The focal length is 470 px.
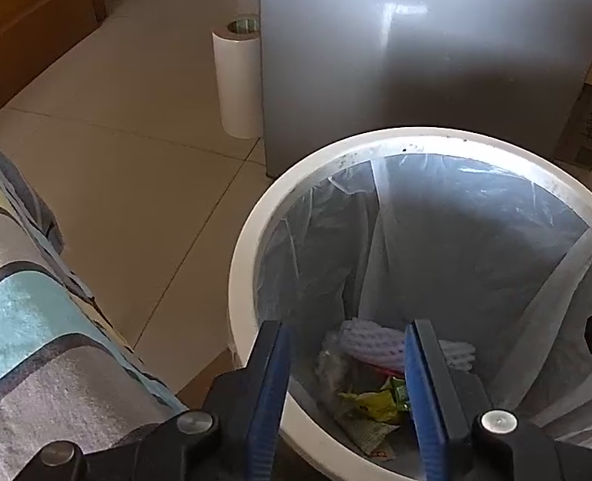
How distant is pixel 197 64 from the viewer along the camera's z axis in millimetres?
1231

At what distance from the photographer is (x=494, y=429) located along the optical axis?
0.233 ft

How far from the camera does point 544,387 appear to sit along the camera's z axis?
0.292 meters

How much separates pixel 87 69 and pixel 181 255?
809 millimetres

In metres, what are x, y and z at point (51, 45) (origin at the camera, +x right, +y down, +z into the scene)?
(-0.798, -0.595, 1.236)

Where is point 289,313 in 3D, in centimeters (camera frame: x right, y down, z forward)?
(-0.5, 5.0, 31.8)

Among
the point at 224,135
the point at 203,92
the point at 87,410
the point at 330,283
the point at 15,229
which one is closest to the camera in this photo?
the point at 87,410

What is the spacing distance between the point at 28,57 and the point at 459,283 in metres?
1.381

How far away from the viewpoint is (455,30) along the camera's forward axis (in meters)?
0.524

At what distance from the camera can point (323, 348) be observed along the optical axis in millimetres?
383

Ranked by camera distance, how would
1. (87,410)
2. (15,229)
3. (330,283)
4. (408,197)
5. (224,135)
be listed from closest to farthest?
1. (87,410)
2. (15,229)
3. (408,197)
4. (330,283)
5. (224,135)

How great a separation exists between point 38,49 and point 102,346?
139.1 cm

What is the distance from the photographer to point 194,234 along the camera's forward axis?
84.8cm

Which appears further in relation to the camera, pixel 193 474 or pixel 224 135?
pixel 224 135

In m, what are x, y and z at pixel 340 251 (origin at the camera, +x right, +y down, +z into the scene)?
(0.033, 0.008, 0.341)

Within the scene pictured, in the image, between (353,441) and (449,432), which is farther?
(353,441)

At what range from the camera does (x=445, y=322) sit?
370 millimetres

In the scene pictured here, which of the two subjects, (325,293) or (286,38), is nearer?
(325,293)

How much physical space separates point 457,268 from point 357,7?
391mm

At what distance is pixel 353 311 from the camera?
1.256 feet

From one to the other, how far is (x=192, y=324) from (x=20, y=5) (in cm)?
108.5

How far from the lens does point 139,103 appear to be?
3.674ft

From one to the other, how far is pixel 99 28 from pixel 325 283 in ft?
4.964
